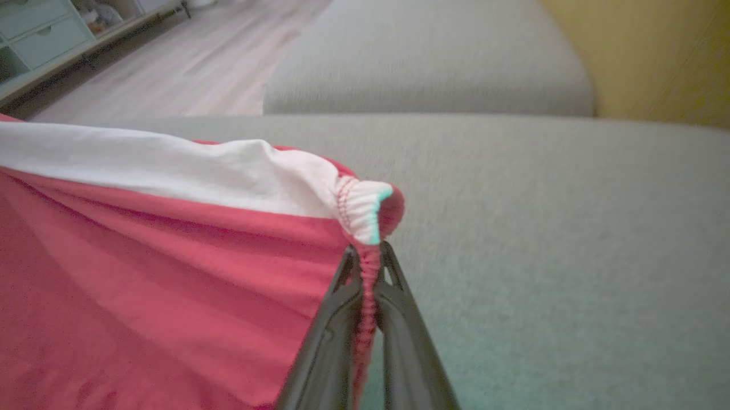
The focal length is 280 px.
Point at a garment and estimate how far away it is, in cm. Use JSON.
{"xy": [178, 237], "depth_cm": 16.1}
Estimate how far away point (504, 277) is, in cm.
16.7
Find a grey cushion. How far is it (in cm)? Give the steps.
Pixel: (404, 56)
Opposite edges: (286, 56), (577, 58)
Size in the image = √((577 - 286)² + (58 - 56)²) = 291 px
Actual size ≈ 49.7 cm
Distance = focal length · actual size / size in the image = 280 · 49.7 / 291 = 47.8 cm
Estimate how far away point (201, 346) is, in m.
0.14
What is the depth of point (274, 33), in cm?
176.3
